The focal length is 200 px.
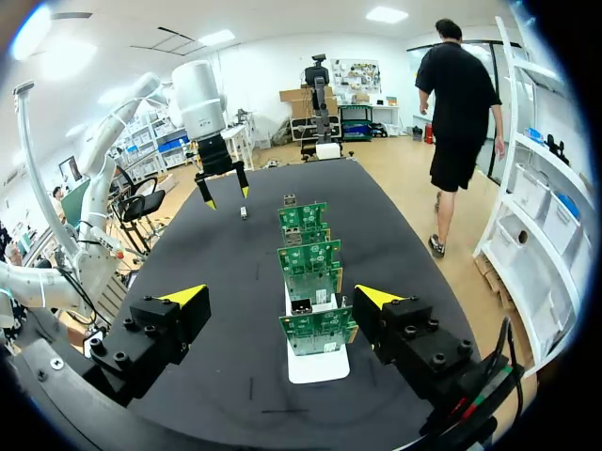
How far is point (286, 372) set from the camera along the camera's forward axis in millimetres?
208

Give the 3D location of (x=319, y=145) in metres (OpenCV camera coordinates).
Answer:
(0.387, -0.972, 2.436)

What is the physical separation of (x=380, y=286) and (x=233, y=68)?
4.42m

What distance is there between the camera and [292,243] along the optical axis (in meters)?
0.29

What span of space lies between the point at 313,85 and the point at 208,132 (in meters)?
2.22

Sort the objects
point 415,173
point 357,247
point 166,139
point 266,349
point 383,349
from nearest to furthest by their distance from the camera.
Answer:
point 383,349, point 266,349, point 357,247, point 415,173, point 166,139

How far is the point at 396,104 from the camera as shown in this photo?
3403 mm

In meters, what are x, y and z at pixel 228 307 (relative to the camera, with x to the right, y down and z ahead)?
(-0.106, 0.152, 0.310)

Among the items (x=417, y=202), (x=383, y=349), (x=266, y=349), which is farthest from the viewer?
(x=417, y=202)

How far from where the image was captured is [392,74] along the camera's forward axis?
304.9 cm

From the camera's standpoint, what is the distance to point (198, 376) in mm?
203

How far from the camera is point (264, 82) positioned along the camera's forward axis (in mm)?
3271

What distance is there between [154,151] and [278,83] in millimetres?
2912

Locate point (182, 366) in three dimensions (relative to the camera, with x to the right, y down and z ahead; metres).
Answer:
(-0.168, 0.230, 0.213)

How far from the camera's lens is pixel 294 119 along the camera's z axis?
3367 mm

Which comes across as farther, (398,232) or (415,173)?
(415,173)

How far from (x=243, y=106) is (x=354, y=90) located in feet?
7.72

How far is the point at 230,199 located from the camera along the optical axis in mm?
636

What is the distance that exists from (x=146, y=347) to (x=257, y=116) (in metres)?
4.26

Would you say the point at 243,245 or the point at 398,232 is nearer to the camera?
the point at 398,232

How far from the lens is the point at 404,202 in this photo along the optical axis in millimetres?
1705

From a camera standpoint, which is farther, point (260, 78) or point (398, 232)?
point (260, 78)

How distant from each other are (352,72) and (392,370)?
180.82 inches
